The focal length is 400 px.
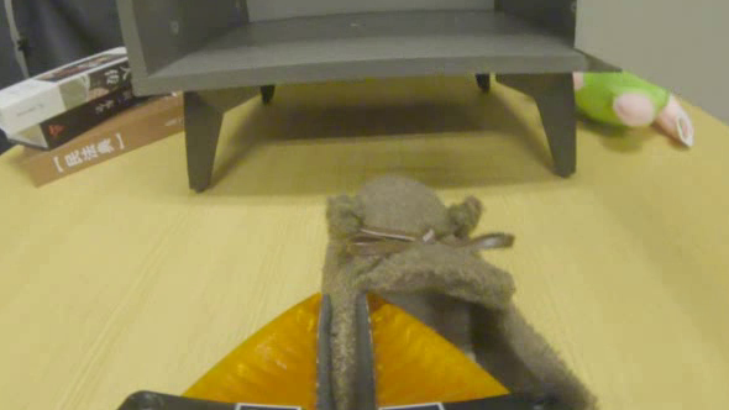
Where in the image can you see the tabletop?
[54, 309]

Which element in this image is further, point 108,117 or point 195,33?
point 108,117

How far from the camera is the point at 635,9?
18.2 centimetres

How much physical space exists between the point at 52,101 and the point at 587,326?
0.57m

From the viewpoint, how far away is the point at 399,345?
0.12 meters

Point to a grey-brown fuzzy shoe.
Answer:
[419,255]

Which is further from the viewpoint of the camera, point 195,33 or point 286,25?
point 286,25

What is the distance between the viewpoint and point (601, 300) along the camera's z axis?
9.19 inches

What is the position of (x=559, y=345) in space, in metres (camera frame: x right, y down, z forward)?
(0.115, 0.099, 0.209)

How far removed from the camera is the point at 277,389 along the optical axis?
0.10m

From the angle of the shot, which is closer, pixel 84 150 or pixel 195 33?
pixel 195 33

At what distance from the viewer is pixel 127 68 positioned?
43.8 centimetres

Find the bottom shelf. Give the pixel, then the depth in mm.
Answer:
(363, 47), 306 mm

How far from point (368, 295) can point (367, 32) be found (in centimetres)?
30.6

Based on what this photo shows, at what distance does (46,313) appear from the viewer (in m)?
0.23

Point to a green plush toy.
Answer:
(629, 101)

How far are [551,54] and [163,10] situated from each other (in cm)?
32.4

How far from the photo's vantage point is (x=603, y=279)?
24.9cm

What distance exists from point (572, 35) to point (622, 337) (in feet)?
0.89

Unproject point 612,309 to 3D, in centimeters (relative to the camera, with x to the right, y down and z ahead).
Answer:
(16.4, 8.6, 22.6)

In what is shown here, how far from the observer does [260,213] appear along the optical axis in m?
0.34
